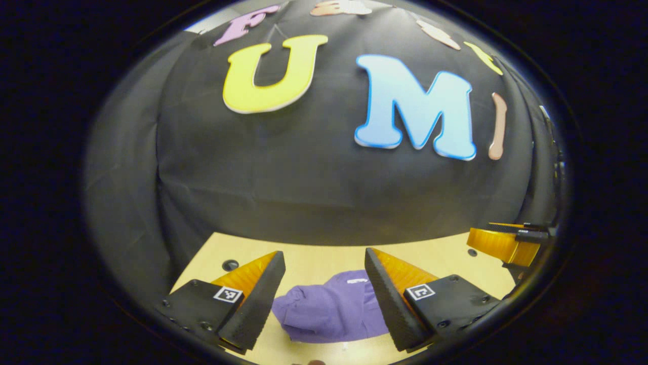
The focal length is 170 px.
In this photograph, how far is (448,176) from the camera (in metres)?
0.39

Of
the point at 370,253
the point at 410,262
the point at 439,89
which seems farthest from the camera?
the point at 410,262

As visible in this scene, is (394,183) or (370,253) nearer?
(370,253)

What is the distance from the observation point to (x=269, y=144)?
42.3cm

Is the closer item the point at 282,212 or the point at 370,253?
the point at 370,253

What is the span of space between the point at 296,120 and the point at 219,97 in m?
0.35

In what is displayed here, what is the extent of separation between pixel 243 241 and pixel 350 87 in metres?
0.65

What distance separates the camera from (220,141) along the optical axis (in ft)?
1.47

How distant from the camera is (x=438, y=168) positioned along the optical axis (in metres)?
0.38

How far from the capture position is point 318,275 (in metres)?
0.38

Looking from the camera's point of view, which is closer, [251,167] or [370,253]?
[370,253]

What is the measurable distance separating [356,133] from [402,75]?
26.0 cm

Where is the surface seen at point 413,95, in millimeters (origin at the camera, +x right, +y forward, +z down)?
(245, 329, -280)

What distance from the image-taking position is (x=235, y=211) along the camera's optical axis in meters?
0.50

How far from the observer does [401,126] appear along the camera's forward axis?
1.173 ft

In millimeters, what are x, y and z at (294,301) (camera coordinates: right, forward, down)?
(-68, 281, 306)

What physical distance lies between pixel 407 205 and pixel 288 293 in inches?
16.83

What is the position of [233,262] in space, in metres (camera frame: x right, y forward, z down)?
(-0.284, 0.396, 0.272)

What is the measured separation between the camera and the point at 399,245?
493mm

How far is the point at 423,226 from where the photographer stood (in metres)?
0.46

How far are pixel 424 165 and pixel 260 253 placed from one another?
1.901 ft

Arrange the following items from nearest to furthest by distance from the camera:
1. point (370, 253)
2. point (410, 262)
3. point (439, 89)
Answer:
point (370, 253)
point (439, 89)
point (410, 262)

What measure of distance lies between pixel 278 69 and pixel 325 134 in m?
0.31
